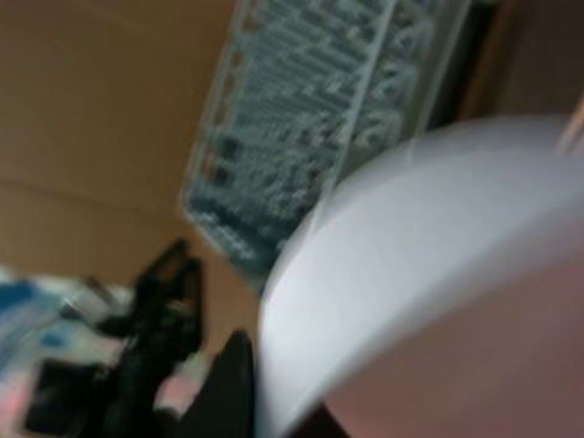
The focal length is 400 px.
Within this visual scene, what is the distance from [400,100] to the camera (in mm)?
343

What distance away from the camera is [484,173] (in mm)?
81

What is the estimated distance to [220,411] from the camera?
61 millimetres

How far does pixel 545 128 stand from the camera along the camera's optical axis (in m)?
0.294

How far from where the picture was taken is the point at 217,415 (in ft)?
0.198

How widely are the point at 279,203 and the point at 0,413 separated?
884mm

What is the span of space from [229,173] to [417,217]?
69.5cm

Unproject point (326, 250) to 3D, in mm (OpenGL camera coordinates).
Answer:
(7, -7, -87)

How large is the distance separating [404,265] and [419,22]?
1.062 feet

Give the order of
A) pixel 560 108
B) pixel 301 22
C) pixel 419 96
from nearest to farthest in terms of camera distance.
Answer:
pixel 560 108 < pixel 419 96 < pixel 301 22

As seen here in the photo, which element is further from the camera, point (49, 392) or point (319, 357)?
point (49, 392)

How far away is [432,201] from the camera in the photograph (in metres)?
0.080

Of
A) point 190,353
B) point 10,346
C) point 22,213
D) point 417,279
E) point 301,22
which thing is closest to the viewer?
point 417,279

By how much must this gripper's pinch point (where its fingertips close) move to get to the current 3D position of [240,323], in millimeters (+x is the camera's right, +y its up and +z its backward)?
(-80, -142, -572)

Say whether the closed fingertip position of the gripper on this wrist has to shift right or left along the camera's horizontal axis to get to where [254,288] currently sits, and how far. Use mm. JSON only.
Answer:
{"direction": "left", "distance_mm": 30}

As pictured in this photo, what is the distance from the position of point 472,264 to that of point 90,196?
91.3 cm

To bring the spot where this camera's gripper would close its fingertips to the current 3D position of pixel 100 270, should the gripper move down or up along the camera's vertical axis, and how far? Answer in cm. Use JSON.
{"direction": "down", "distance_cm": 8.8}

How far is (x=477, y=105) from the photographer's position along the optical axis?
0.351 m

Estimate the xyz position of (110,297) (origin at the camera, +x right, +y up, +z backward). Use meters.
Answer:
(-0.184, -0.080, -0.383)

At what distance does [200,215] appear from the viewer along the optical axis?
714 millimetres

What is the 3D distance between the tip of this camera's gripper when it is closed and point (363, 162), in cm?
26.6

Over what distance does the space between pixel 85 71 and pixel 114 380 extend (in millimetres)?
649

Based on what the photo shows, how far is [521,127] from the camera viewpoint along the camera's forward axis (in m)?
0.311

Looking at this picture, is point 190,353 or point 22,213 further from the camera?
point 22,213

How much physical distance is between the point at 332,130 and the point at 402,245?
447 mm

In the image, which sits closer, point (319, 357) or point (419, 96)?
point (319, 357)

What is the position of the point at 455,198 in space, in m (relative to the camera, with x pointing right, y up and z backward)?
(0.031, 0.004, -0.078)
